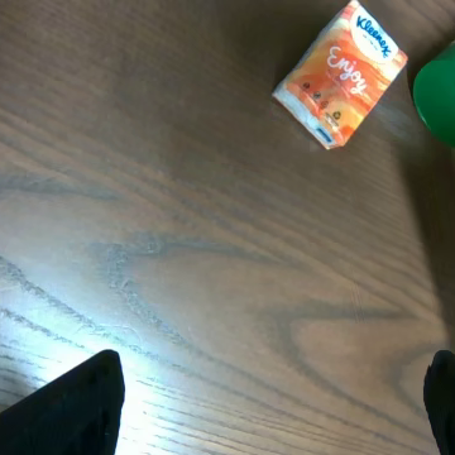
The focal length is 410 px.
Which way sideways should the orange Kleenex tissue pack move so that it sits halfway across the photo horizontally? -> left
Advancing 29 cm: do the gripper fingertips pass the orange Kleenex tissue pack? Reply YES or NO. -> YES
